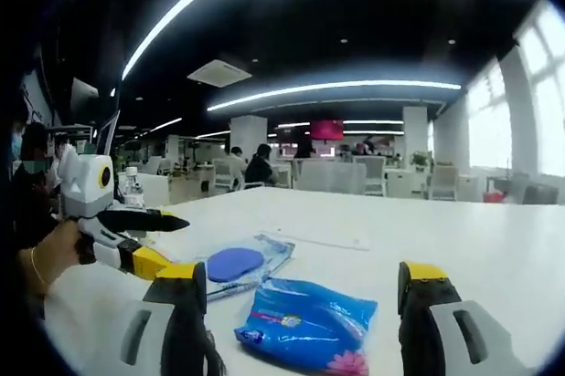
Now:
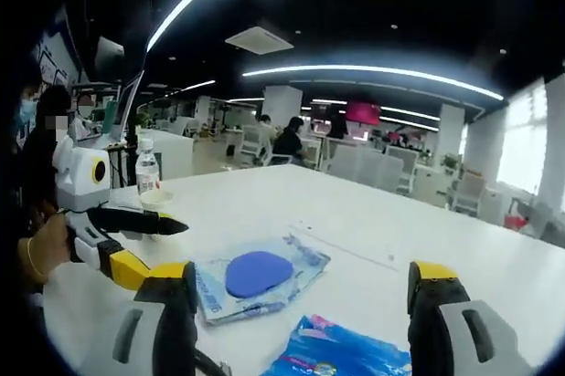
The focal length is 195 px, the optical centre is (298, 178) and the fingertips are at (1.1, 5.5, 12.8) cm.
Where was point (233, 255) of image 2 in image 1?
[211, 252]
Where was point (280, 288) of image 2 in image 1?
[254, 272]
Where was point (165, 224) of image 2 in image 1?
[167, 220]
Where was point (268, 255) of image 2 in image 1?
[242, 250]
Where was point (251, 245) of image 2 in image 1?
[227, 244]
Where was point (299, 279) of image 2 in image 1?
[270, 264]
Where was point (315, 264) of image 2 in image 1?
[283, 251]
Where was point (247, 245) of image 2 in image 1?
[223, 245]
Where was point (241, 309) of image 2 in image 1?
[221, 288]
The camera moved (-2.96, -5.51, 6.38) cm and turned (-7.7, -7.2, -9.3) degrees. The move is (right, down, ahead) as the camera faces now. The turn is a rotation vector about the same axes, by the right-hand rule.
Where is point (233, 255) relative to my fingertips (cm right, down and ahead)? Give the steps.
Match in image 1: (211, 252)
Lens distortion: significant, but it mostly cancels in the depth
Without the rotation = (211, 252) rotated by (7.7, 7.2, 9.3) degrees = (234, 209)
Shift in y = 209 - 255 = -46 px
Pixels from centre = 209 - 178 = 31 px
Depth = (focal length · move down - pixels from centre · move ahead) / shift = (195 · (-5.51) - 31 · 6.38) / (-46) = (-1074.45 - 197.78) / (-46) = -1272.23 / (-46) = 27.7 cm
Right of the camera ≈ -10.2 cm
Down from the camera ≈ 12.1 cm
Offset = (right, down, depth) - fingertips = (-10.2, 12.1, 27.7) - (1.1, 5.5, 12.8) = (-11.3, 6.6, 14.9) cm
If I closed now, would that point be between the fingertips? no
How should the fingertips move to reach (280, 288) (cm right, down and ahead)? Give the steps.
Match in image 1: (254, 272)
Lens distortion: too large to triangulate
Depth ≈ 24.4 cm
Right of the camera ≈ -2.6 cm
Down from the camera ≈ 15.8 cm
Offset = (right, down, depth) - fingertips = (-2.6, 15.8, 24.4) - (1.1, 5.5, 12.8) = (-3.7, 10.3, 11.6) cm
If I closed now, would that point be between the fingertips? no
